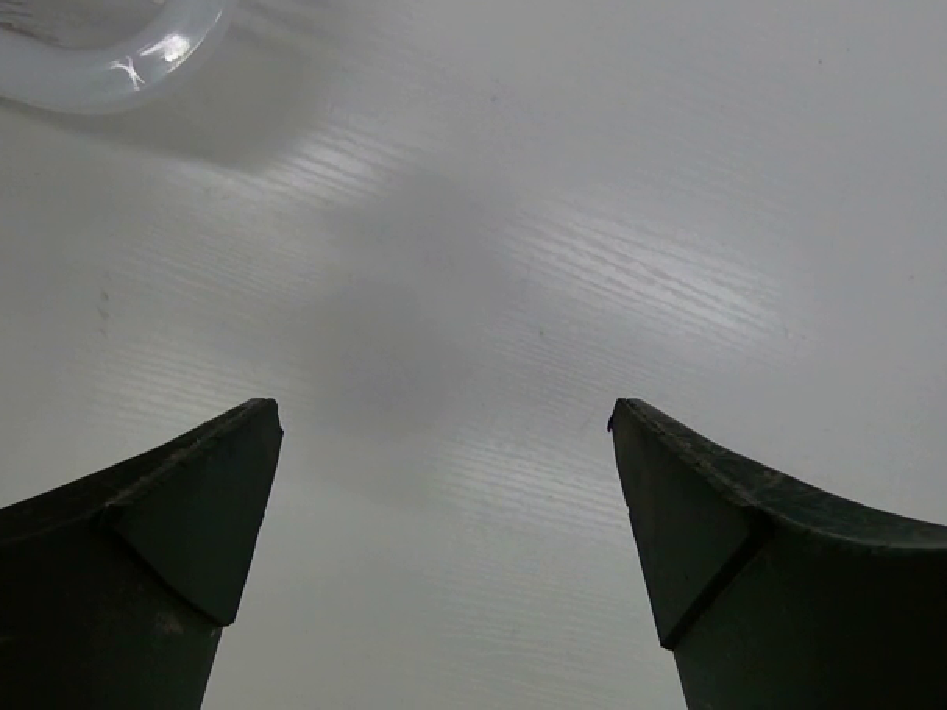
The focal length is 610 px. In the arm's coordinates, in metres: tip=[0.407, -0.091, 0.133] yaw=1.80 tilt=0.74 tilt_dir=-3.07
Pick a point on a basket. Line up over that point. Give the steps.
Basket: at (64, 35)
Going straight down, the gripper lands at: (416, 338)
Offset right in the image ≈ -0.125 m
Offset up in the image ≈ 0.115 m
Image right, in the arm's axes = (cos(yaw), sin(yaw)) = (cos(1.80), sin(1.80)) = (-0.227, 0.974)
Image up, in the arm's axes = (-sin(yaw), cos(yaw)) = (-0.974, -0.227)
Move = offset right · image right + offset up · image up = -0.125 · (-0.227, 0.974) + 0.115 · (-0.974, -0.227) = (-0.084, -0.148) m
New position = tip + move = (0.407, -0.091) + (-0.084, -0.148) = (0.323, -0.239) m
Distance to move = √((-0.084)² + (-0.148)²) = 0.170 m
Lined up before the move (within 0.02 m)? 0.170 ≥ 0.02, so no
